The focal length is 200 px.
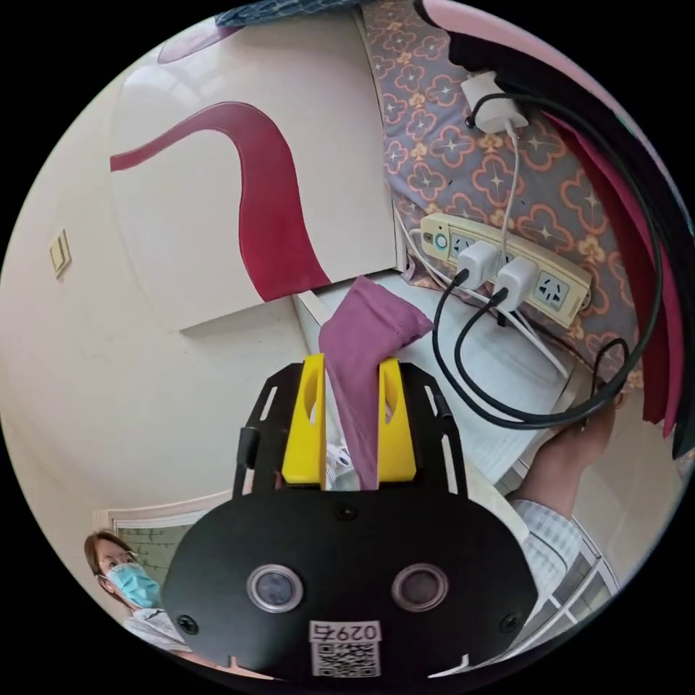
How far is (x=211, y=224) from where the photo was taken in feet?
0.924

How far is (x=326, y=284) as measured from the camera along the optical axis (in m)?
0.438

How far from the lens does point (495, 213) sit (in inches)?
7.54

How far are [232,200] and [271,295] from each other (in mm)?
212

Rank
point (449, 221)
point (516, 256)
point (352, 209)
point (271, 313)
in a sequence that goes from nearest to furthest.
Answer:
point (516, 256) < point (449, 221) < point (352, 209) < point (271, 313)

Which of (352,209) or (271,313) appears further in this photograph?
(271,313)

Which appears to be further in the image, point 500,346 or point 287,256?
point 287,256

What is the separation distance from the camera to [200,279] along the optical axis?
0.334 metres

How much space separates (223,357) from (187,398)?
22.4 centimetres

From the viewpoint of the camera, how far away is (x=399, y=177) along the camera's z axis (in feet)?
0.920

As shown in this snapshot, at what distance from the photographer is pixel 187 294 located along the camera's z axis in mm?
338

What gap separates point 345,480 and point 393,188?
124.6cm

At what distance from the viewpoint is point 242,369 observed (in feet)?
2.027

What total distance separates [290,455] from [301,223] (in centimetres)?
40.9

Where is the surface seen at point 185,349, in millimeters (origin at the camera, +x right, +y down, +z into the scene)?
(-481, -12, 484)

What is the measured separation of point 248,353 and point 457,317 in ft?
1.916

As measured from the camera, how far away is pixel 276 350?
63.9 centimetres

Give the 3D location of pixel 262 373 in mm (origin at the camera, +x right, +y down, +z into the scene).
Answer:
(-298, 72, 663)

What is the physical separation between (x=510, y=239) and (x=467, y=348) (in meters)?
0.167

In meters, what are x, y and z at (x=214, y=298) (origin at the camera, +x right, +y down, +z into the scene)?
(-0.287, -0.117, 0.369)

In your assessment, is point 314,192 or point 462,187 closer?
point 462,187

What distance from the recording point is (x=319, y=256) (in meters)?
0.396

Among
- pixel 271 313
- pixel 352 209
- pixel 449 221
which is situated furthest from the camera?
pixel 271 313
